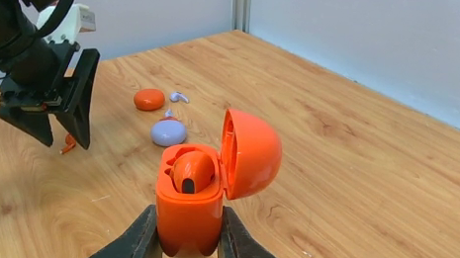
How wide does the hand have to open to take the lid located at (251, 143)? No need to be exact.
2 cm
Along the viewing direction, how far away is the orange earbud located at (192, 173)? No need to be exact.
11 cm
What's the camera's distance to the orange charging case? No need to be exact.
11 cm
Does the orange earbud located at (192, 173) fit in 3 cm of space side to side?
Yep
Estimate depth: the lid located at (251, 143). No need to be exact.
11 cm
